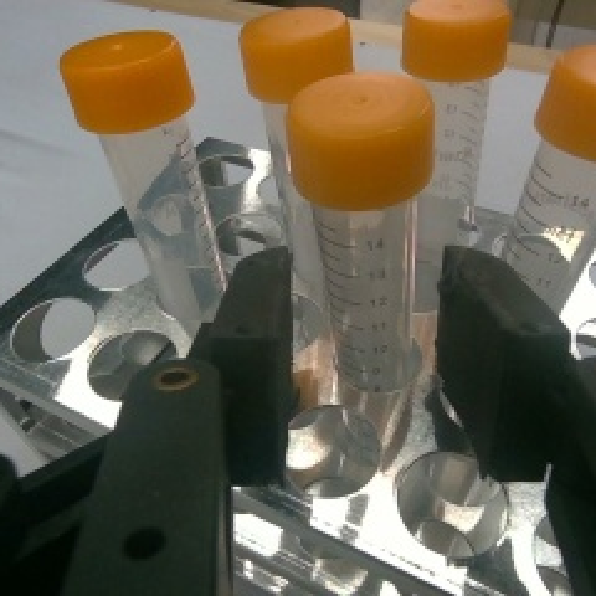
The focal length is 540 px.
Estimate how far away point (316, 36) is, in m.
0.09
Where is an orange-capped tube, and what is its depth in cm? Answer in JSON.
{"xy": [358, 115], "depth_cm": 7.1}
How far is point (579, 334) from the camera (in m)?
0.12
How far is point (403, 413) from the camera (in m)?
0.10
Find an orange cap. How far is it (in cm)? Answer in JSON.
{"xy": [125, 73], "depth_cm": 8.7}
